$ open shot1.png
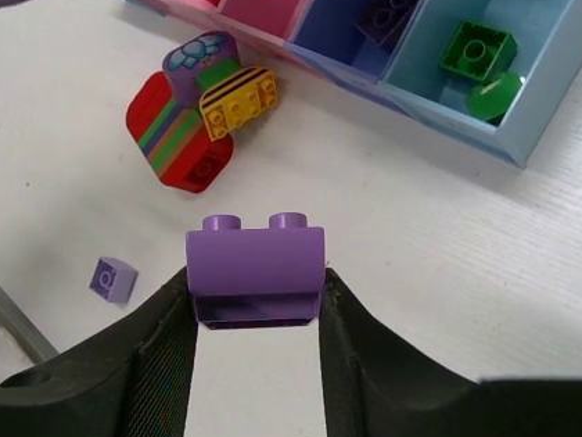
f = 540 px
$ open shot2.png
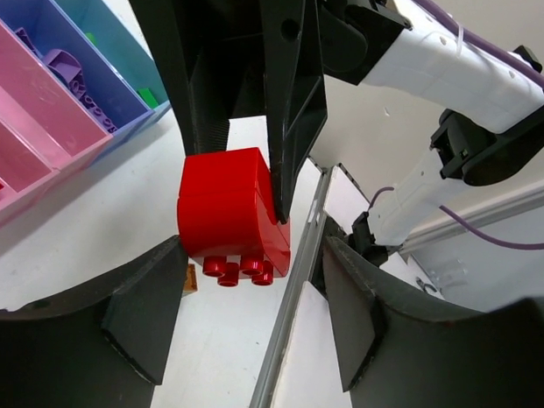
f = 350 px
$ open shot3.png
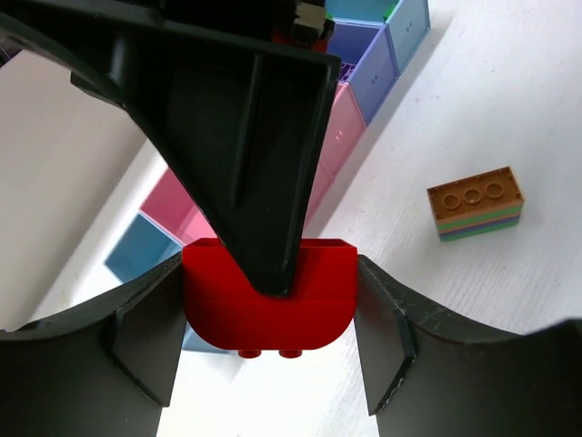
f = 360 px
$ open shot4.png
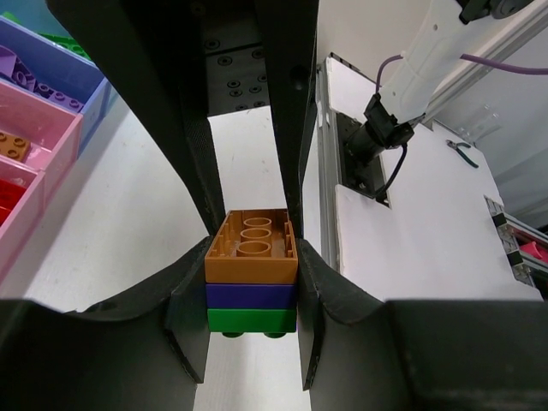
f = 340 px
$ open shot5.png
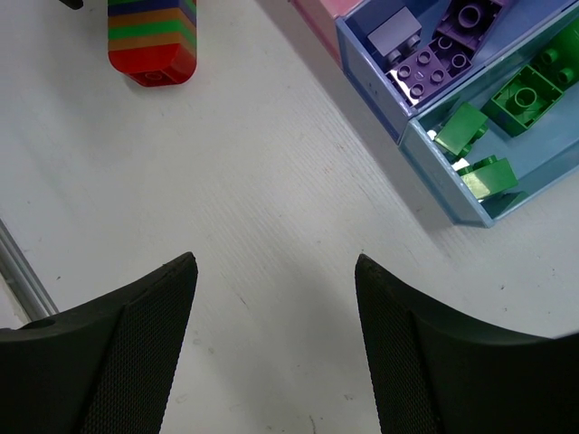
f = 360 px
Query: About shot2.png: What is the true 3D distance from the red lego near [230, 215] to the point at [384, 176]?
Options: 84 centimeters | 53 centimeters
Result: 84 centimeters
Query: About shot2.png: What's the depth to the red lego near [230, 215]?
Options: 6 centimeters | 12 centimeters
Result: 12 centimeters
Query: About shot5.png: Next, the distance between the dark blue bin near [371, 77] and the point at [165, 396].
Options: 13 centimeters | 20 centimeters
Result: 20 centimeters
